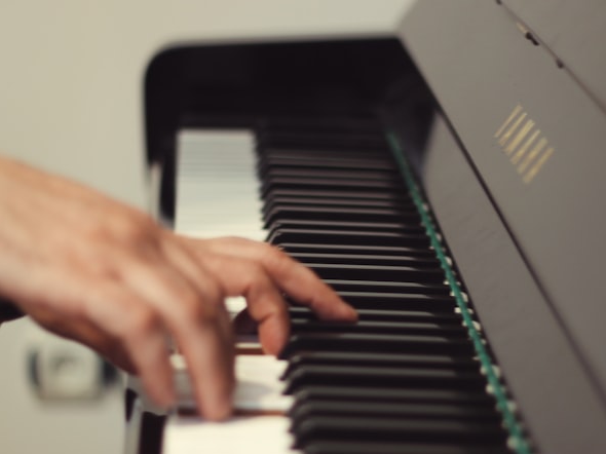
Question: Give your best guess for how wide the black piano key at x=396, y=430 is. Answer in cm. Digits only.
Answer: 0.8

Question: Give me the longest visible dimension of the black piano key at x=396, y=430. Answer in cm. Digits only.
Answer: 8.6

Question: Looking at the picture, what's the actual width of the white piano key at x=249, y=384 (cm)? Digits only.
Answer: 2.4

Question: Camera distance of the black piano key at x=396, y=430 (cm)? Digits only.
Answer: 59.9

